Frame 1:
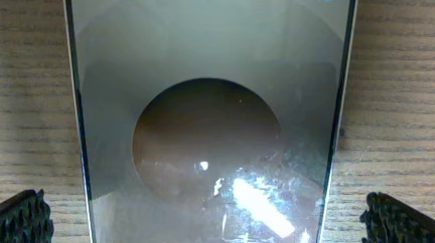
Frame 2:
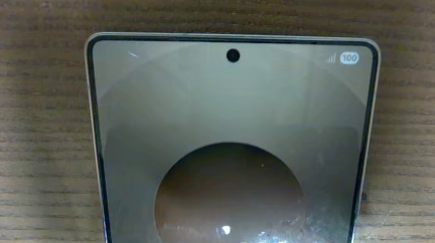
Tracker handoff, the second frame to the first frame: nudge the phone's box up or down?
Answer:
Up
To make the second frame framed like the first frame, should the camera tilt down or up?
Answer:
Down
